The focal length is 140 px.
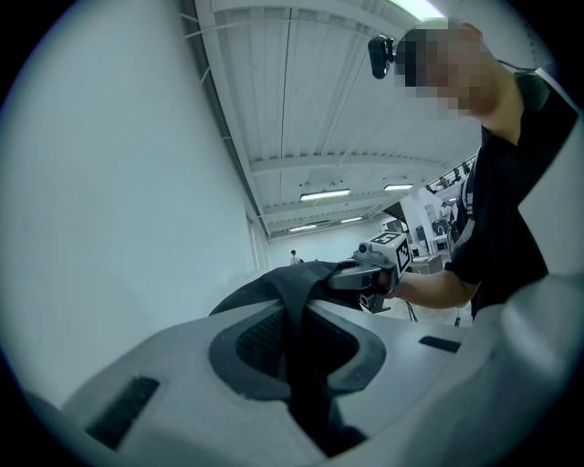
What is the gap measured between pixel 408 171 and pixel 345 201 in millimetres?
2050

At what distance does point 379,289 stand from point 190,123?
113.6cm

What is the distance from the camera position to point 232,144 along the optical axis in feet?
4.781

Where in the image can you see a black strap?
(297, 347)

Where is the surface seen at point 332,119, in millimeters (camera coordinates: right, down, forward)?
(509, -1443, 1428)

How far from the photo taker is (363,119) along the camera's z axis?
1.425 m

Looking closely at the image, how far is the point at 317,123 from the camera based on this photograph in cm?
146.4

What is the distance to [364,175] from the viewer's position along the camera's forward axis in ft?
9.771

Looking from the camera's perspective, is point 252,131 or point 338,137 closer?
point 252,131

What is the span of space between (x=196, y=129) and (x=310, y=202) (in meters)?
3.380

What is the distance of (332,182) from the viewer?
2973 mm

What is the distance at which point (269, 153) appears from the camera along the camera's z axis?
185.3 cm

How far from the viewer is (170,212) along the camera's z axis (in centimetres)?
42.4

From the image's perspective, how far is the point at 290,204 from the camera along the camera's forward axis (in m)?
3.814

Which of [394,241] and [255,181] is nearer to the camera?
[394,241]

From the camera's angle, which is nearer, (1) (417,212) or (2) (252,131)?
(2) (252,131)

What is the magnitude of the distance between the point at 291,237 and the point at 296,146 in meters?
3.599

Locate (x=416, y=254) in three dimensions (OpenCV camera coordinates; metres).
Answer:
(4.475, 0.753, 3.972)
